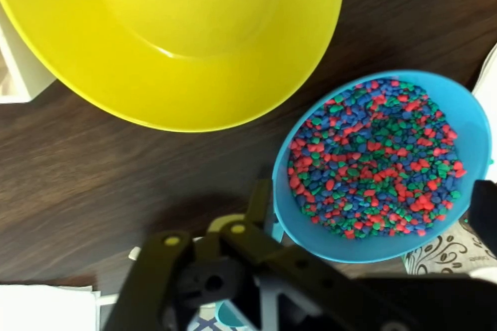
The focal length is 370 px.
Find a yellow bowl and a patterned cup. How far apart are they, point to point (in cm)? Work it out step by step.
Yellow bowl: at (190, 86), depth ≈ 25.7 cm
Patterned cup: at (449, 251), depth ≈ 31.1 cm
Difference in the image plane ≈ 24.1 cm
Depth difference = 31.1 − 25.7 = 5.4 cm
Distance = √(difference in the image plane² + depth difference²) = √(24.1² + 5.4²) = 24.7 cm
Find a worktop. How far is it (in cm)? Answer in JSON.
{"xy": [105, 191], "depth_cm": 32.2}
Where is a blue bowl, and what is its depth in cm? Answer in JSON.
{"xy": [472, 122], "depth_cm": 28.5}
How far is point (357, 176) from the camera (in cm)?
31.3
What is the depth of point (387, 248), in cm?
32.7
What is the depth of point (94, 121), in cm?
28.8
